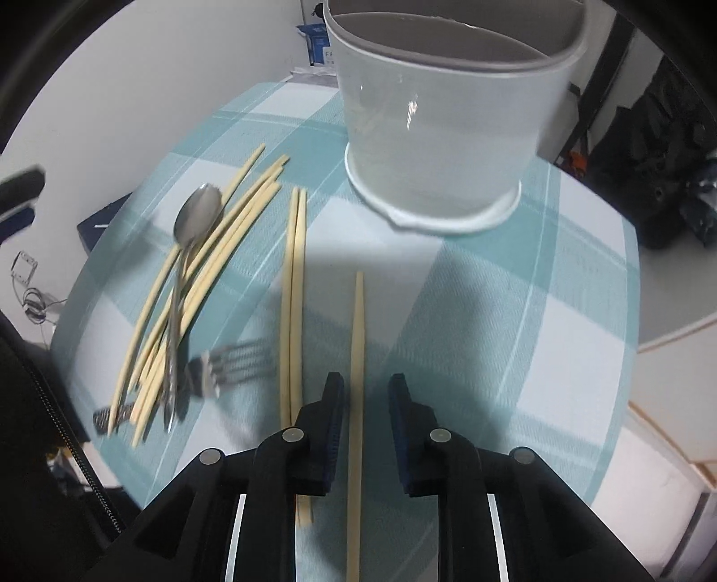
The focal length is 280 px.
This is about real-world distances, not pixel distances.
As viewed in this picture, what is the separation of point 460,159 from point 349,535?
0.621ft

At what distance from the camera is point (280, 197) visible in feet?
0.555

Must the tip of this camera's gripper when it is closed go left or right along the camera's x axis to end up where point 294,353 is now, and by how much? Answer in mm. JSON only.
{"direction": "left", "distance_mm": 38}

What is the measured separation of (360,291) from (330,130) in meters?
0.147

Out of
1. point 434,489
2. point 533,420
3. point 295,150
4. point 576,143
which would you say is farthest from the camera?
point 576,143

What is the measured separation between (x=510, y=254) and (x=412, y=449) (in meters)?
0.132

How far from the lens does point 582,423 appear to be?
0.115 m

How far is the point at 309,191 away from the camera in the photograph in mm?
170

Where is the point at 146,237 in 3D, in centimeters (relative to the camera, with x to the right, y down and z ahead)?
(-17.8, -5.8, 16.4)

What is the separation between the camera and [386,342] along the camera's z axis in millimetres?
137

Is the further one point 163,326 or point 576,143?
point 576,143

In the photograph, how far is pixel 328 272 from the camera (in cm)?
15.0

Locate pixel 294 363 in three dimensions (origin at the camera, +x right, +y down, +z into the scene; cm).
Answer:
(-3.7, 2.7, 13.4)

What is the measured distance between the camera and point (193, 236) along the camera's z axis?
15.5 cm

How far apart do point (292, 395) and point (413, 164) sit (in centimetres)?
12.6

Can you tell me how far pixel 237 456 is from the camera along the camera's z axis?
0.234 ft

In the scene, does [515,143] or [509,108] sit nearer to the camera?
[509,108]

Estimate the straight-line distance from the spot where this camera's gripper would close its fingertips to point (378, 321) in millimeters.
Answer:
33

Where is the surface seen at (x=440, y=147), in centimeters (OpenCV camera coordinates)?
(3.2, -7.0, 10.1)

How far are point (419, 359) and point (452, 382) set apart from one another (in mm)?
21

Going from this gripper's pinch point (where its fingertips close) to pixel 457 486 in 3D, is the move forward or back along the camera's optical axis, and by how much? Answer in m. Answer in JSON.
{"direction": "back", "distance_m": 0.072}

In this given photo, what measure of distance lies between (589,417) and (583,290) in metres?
0.083

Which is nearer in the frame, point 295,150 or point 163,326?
point 163,326

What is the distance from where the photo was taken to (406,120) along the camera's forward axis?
92mm

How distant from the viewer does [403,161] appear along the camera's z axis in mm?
117

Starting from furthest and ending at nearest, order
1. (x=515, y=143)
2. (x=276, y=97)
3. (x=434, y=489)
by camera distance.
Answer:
(x=276, y=97), (x=515, y=143), (x=434, y=489)

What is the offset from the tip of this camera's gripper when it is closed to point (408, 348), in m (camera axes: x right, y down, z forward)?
(0.019, -0.017, 0.007)
